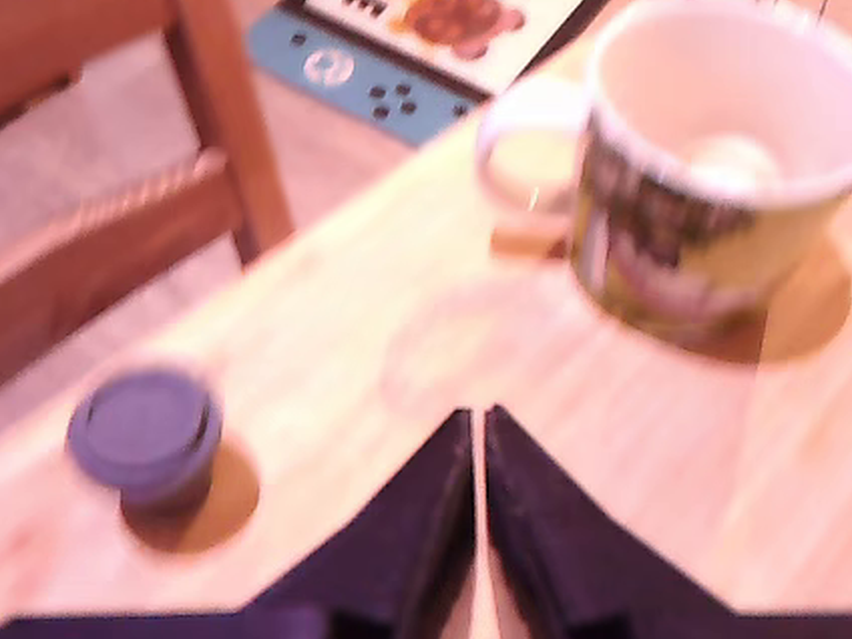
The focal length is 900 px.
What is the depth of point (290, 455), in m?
0.261
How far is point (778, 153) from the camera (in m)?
0.286
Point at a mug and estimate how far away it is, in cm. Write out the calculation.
Position in the image: (726, 115)
Opposite edges: (570, 260), (820, 18)
Span in the image = sqrt((820 - 570)^2 + (260 - 18)^2) = 348 px
Actual span ≈ 10.4 cm
Distance from the camera = focal length * actual span / span in the image = 900 * 10.4 / 348 = 26.9 cm
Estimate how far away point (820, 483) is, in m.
0.264
